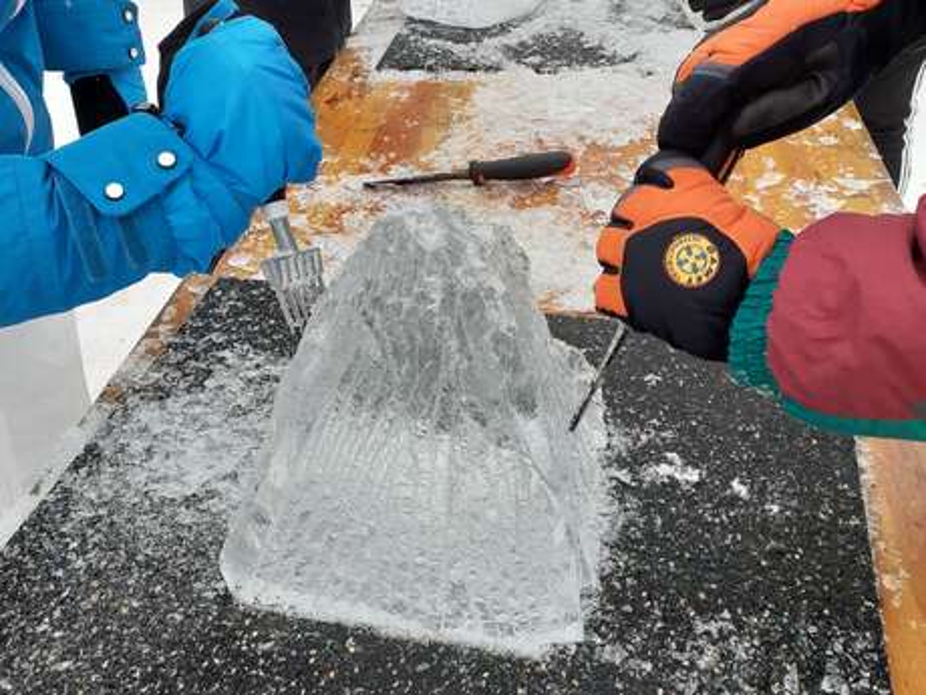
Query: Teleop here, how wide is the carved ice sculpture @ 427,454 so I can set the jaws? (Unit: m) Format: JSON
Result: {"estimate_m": 0.220}
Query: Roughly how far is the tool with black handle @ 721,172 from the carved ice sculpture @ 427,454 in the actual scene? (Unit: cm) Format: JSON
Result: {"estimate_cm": 30.2}
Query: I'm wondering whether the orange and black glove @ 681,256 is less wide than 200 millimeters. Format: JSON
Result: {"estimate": true}
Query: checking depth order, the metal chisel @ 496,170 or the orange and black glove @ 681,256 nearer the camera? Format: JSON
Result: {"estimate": "orange and black glove"}
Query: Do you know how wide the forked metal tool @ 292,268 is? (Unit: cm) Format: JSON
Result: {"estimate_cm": 4.5}
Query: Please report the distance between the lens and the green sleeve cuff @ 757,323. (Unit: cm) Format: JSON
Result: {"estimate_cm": 86.2}
